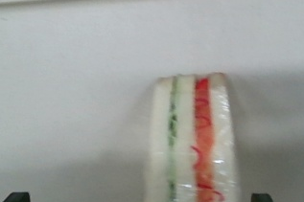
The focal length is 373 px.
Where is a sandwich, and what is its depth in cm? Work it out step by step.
Location: (191, 172)
Edges: (145, 189), (238, 189)
Apparent span = 238 − 145 = 93 px
Physical span ≈ 4.9 cm
Depth = focal length × physical span ÷ apparent span = 373 × 4.9 ÷ 93 = 19.7 cm
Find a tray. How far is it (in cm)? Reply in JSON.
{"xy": [54, 85], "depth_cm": 26.8}
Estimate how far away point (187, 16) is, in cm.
25.6
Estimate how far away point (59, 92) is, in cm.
26.8
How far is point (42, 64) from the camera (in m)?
0.266
